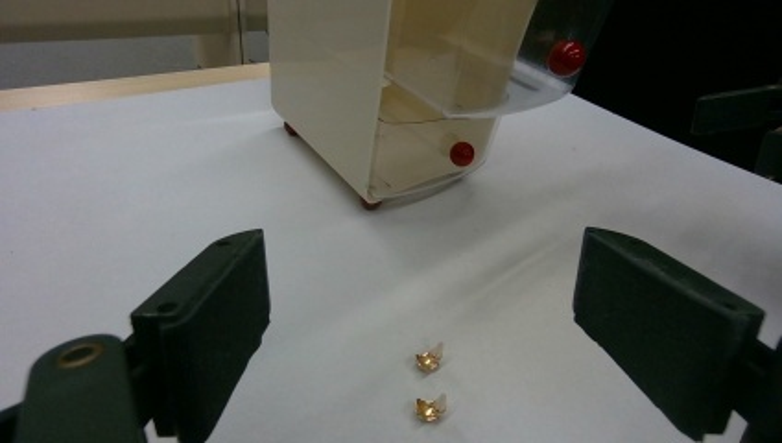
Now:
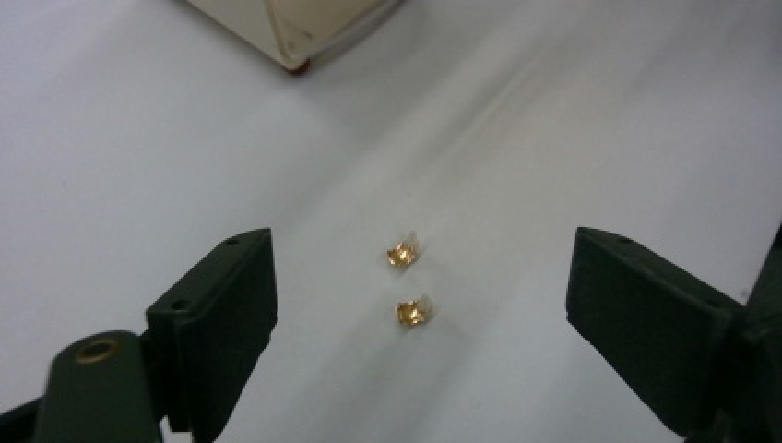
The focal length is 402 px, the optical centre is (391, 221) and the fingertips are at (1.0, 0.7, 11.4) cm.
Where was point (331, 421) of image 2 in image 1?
out of view
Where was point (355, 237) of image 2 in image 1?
[389, 337]
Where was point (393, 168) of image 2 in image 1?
[430, 294]
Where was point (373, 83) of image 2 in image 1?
[426, 231]
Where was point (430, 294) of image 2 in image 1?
[447, 396]
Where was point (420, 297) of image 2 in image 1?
[438, 397]
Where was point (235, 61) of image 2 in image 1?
[324, 189]
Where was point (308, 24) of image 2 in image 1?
[389, 178]
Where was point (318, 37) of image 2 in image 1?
[394, 188]
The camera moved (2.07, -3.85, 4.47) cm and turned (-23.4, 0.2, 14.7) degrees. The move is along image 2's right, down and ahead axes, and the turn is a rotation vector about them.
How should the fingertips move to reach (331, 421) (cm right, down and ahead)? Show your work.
In image 1: out of view, so can't triangulate
Estimated depth: about 15.7 cm
Right of the camera = (x - centre x) * depth / focal length = (331 - 391) * 15.7 / 402 = -2.3 cm
Down from the camera = (y - centre y) * depth / focal length = (421 - 221) * 15.7 / 402 = 7.8 cm
Offset = (right, down, depth) - fingertips = (-2.3, 7.8, 15.7) - (1.0, 0.7, 11.4) = (-3.3, 7.1, 4.3) cm
If I closed now, would that point be between the fingertips? no
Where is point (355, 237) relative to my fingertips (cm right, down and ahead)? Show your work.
In image 1: (389, 337)
Lens distortion: small
With the camera's turn undone = (389, 337) rotated by (23.4, -0.2, -14.7) degrees = (395, 168)
Shift in y = 168 - 237 = -69 px
Pixels from centre = 168 - 221 = -53 px
Depth = (focal length * move down - pixels from centre * move ahead) / shift = (402 * (-3.85) - (-53) * 4.47) / (-69) = (-1547.7 - (-236.91)) / (-69) = -1310.79 / (-69) = 19.0 cm
Right of the camera = (x - centre x) * depth / focal length = (355 - 391) * 19.0 / 402 = -1.7 cm
Down from the camera = (y - centre y) * depth / focal length = (237 - 221) * 19.0 / 402 = 0.8 cm
Offset = (right, down, depth) - fingertips = (-1.7, 0.8, 19.0) - (1.0, 0.7, 11.4) = (-2.7, 0.1, 7.6) cm
If I closed now, would that point be between the fingertips? no
